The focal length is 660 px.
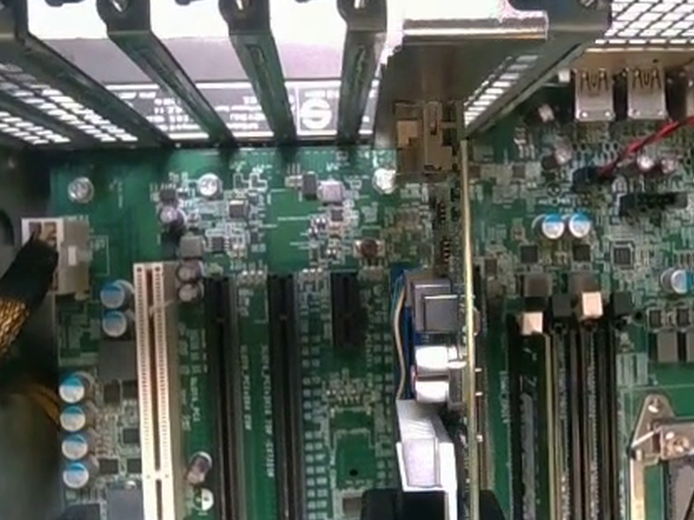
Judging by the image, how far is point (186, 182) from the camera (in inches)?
8.72

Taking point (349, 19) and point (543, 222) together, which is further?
point (543, 222)

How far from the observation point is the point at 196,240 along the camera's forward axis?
22.0cm

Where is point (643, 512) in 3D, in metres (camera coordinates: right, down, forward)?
(0.104, 0.089, 0.224)

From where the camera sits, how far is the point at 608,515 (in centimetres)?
22.3

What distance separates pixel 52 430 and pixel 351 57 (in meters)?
0.17

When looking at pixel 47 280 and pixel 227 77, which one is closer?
pixel 227 77

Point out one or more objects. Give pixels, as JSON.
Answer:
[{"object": "gpu", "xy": [469, 339]}]

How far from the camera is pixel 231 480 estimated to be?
216mm

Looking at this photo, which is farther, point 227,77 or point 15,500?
point 15,500

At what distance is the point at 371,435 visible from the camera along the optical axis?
22.3 centimetres

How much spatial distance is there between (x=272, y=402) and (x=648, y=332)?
0.13m

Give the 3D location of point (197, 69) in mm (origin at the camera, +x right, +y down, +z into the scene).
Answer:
(-31, -40, 139)

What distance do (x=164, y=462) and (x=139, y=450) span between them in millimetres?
17

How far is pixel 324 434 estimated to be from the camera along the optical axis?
222 millimetres

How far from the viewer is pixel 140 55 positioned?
0.415 ft

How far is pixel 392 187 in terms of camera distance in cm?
22.3

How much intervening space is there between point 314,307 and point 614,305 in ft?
0.32
